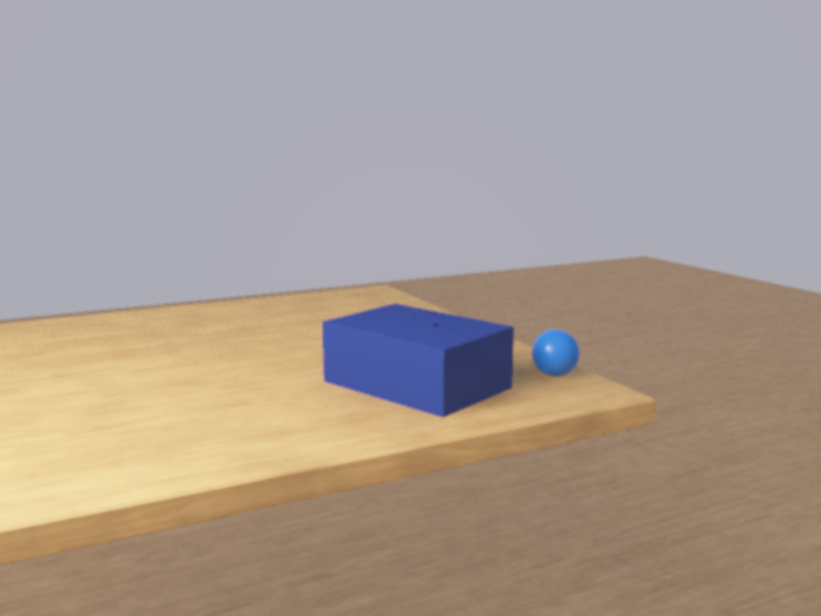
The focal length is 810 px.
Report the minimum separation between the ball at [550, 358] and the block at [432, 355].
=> Approx. 0.045 metres
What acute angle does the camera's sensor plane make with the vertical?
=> Approx. 13 degrees
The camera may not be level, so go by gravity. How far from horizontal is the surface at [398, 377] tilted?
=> Approx. 90 degrees
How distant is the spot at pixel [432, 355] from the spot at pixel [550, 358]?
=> Approx. 0.179 metres
